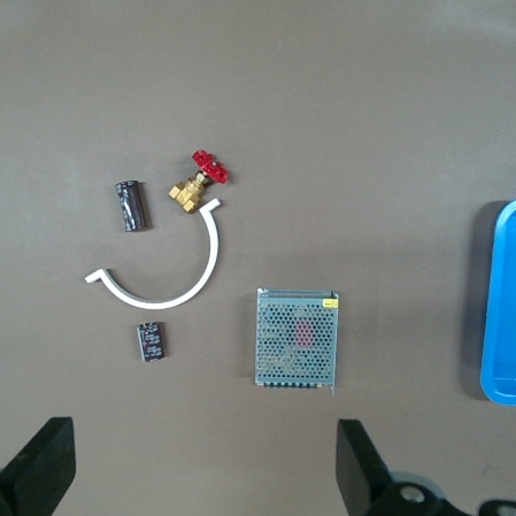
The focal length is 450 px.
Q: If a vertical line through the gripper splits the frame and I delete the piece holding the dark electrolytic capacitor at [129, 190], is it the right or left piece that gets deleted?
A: left
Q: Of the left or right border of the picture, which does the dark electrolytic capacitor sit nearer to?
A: left
